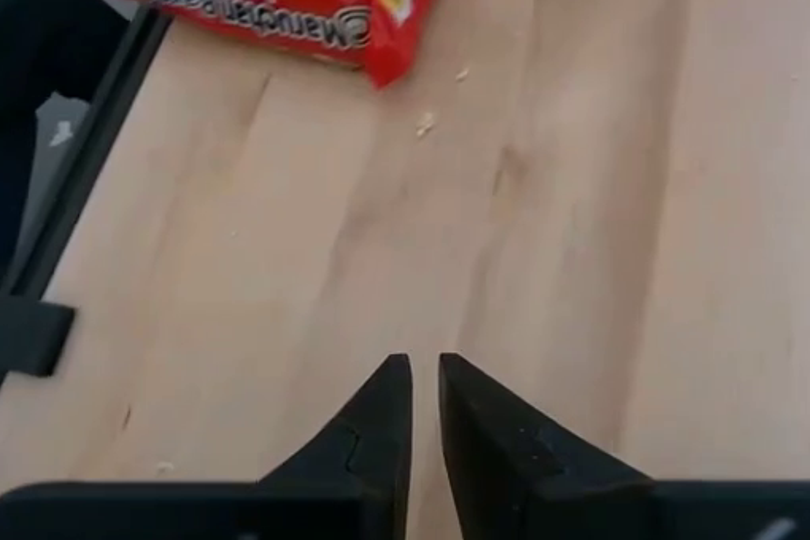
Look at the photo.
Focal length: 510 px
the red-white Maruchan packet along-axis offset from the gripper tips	0.095 m
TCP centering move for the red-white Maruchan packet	left by 0.019 m, up by 0.075 m
